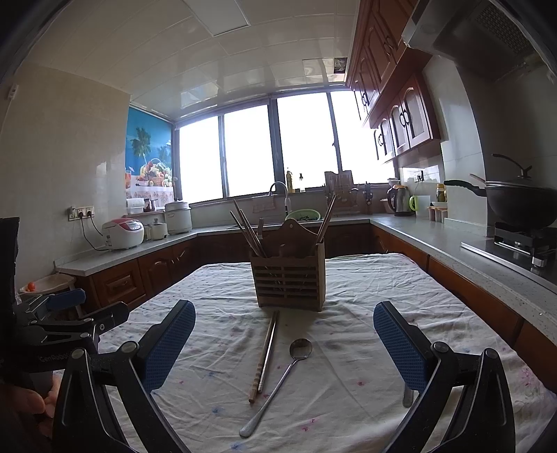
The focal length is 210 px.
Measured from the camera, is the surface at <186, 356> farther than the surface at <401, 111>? no
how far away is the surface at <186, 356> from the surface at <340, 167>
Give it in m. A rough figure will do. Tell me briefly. Estimated: 2.26 m.
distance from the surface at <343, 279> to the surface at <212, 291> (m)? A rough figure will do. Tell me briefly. Close to 0.36 m.
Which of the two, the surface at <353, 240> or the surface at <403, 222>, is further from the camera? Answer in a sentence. The surface at <353, 240> is more distant.
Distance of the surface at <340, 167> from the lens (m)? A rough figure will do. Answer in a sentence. The depth is 2.18 m.
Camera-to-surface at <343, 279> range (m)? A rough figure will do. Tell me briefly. 0.56 m or so.
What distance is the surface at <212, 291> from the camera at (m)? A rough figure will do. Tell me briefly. Somewhere near 0.57 m.
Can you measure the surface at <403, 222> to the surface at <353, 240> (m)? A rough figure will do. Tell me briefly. Close to 0.46 m.
